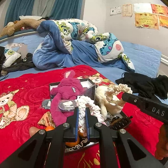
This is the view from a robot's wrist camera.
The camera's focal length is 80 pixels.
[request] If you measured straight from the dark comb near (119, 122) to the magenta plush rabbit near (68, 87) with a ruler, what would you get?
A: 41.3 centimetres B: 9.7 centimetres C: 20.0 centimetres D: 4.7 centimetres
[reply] C
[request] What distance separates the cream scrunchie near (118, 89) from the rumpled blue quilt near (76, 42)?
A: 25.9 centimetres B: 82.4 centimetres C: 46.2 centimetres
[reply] B
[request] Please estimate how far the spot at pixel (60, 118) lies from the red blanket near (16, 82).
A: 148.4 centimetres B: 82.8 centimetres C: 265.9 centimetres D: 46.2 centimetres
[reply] D
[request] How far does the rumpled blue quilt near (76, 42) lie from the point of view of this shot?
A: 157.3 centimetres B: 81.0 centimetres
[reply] B
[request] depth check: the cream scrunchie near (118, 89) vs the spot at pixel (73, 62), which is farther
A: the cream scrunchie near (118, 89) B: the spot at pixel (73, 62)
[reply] B
